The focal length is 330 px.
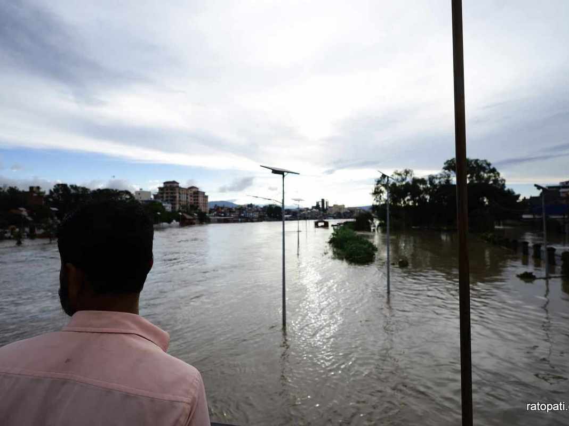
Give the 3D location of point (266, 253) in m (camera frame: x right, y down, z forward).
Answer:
(-1.57, 3.53, 28.88)

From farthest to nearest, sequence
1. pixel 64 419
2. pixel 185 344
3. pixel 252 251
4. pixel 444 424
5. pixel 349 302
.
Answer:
pixel 252 251 > pixel 349 302 > pixel 185 344 > pixel 444 424 > pixel 64 419

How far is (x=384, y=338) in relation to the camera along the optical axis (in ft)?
28.4

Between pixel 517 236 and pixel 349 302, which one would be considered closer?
pixel 349 302

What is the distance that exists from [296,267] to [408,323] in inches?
450

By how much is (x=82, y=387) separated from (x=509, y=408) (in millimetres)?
7031

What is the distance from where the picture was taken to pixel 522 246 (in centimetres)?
2150

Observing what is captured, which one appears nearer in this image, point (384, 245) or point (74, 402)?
point (74, 402)

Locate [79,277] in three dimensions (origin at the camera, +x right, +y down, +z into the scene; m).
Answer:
(-0.73, 0.23, 1.19)

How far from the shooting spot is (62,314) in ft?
38.5

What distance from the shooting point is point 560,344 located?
7987 mm

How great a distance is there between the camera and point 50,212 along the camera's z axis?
49.1m

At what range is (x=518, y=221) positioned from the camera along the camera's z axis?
54988 millimetres

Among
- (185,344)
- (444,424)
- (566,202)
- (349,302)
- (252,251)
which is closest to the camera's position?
(444,424)

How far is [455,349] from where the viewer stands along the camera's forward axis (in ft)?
25.7

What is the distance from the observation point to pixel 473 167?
4653 centimetres

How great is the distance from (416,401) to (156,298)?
36.7 feet

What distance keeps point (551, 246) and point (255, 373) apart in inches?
871

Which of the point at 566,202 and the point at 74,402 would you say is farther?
the point at 566,202

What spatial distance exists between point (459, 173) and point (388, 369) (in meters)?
5.95

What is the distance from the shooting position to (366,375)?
6860 millimetres

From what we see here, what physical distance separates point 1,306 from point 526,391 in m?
16.9

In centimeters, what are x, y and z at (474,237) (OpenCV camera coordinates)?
(2023, 260, 3519)
